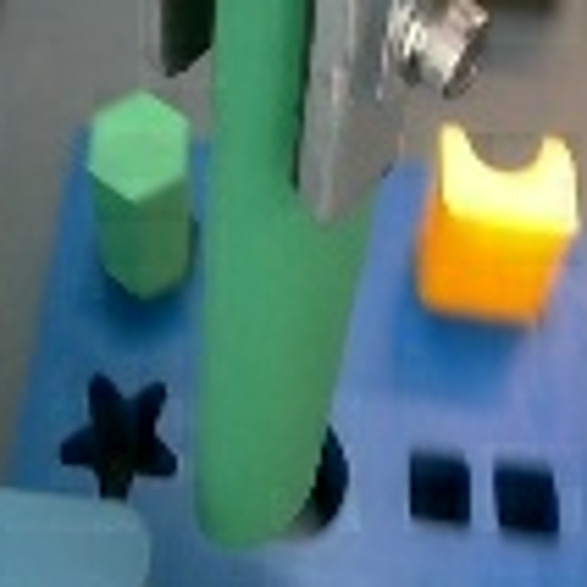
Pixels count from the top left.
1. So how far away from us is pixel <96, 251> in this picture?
365 millimetres, roughly.
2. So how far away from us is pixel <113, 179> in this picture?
318 millimetres, roughly.
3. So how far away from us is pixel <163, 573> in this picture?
311 millimetres, roughly.
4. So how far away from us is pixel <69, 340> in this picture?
347 millimetres, roughly.
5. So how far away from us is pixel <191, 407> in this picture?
338 millimetres, roughly.
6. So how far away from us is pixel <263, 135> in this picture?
146 millimetres, roughly.
